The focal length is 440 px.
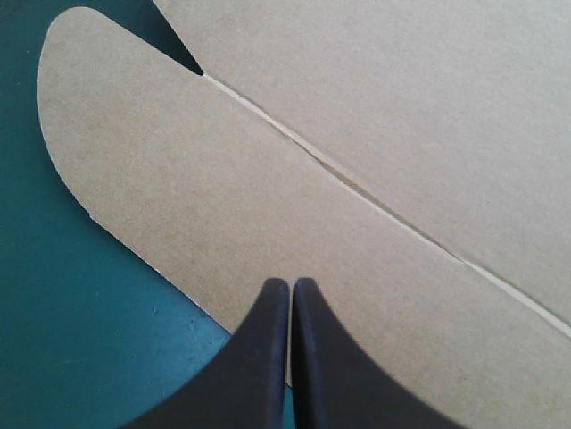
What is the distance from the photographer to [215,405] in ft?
0.212

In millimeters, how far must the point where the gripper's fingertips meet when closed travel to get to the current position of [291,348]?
16

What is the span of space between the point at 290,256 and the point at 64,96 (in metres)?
0.174

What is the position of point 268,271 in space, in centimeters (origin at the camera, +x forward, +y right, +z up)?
(24.2, -0.9, -4.3)

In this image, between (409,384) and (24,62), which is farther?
(24,62)

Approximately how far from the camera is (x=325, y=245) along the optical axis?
24.8cm

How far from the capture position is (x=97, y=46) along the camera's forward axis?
29.1 centimetres

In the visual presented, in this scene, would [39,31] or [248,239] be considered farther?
[39,31]

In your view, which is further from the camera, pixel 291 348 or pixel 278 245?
pixel 278 245

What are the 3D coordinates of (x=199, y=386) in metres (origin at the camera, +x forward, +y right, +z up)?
(0.070, -0.013, -0.030)

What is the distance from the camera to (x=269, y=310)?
3.87 inches

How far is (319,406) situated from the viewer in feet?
0.212

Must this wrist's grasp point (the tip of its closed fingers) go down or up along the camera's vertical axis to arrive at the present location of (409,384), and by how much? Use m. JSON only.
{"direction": "down", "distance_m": 0.064}

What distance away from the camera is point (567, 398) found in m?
0.221

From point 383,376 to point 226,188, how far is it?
19.4 cm

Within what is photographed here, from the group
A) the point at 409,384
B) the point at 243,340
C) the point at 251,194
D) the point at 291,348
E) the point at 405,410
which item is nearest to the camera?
the point at 405,410

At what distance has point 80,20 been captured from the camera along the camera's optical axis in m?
0.298

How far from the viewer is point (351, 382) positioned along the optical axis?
0.239 ft

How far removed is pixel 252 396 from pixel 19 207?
23.9cm

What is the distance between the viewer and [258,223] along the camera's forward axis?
0.252 m

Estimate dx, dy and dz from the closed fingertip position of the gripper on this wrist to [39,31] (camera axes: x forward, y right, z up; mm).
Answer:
(176, -166, 141)

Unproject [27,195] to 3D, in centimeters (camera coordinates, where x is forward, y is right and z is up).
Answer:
(25.7, -14.9, -0.1)

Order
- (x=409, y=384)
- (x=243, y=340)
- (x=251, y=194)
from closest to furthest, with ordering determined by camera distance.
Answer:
(x=243, y=340), (x=409, y=384), (x=251, y=194)

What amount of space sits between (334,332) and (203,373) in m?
0.028

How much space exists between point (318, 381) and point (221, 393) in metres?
0.016

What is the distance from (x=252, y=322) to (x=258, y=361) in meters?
0.015

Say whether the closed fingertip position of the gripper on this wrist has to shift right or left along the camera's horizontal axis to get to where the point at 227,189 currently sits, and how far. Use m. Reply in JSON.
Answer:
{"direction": "left", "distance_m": 0.035}
